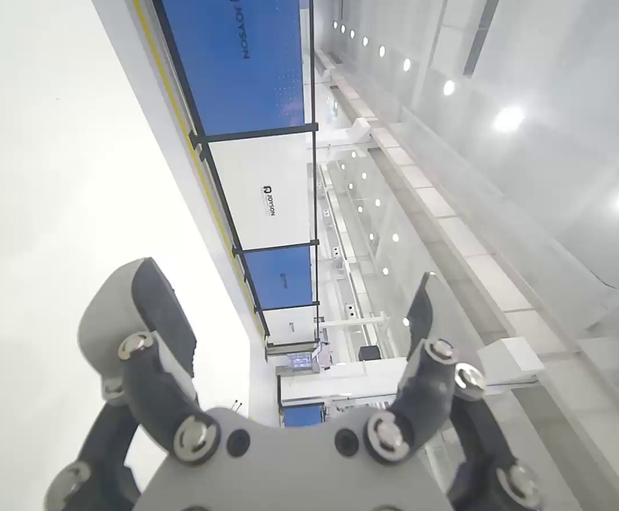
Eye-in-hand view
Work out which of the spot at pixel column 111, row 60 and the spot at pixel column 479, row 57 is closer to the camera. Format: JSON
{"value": "spot at pixel column 111, row 60"}
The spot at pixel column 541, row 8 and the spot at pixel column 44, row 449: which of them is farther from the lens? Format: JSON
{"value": "spot at pixel column 541, row 8"}
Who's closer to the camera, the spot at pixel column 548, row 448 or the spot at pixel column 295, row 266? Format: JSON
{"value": "spot at pixel column 295, row 266"}
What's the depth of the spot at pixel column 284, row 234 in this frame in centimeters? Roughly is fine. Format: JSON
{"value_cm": 213}
